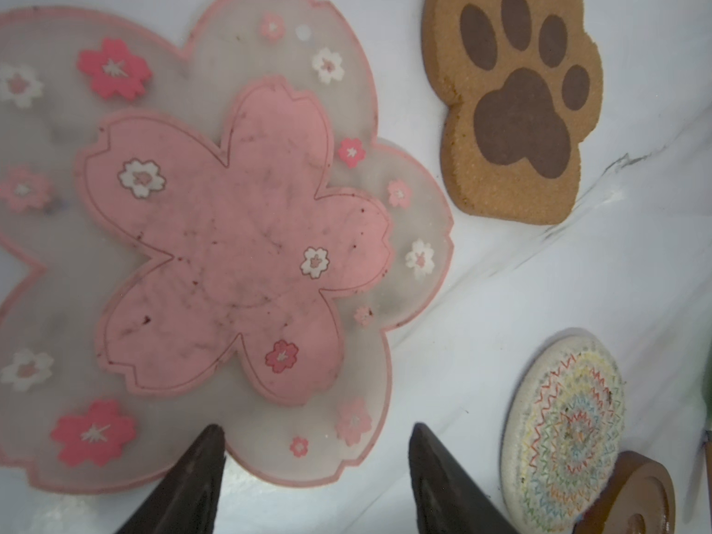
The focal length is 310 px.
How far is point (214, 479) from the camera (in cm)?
8.7
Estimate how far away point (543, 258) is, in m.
0.164
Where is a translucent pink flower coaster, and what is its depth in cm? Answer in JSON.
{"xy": [230, 239], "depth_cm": 9.8}
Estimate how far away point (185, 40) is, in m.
0.089
